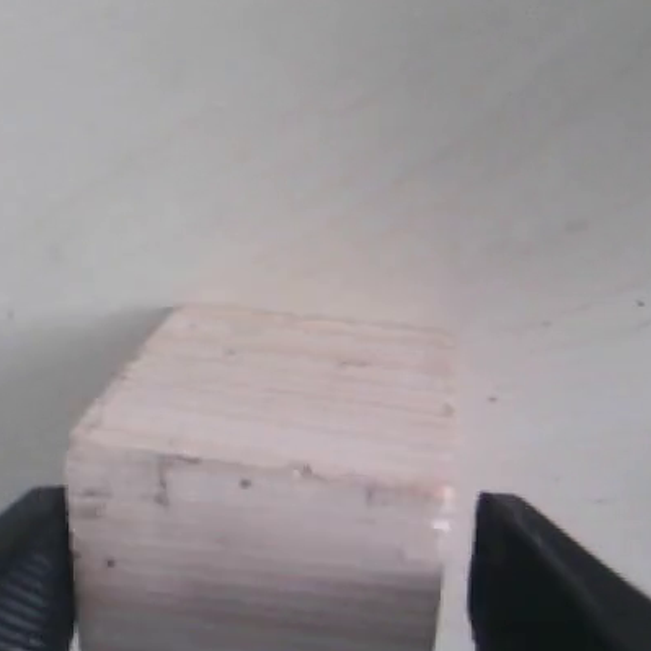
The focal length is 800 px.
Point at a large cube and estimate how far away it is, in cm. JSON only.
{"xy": [261, 469], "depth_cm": 9.6}
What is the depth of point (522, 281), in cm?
13.4
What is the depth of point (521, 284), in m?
0.14
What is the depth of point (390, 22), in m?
0.12
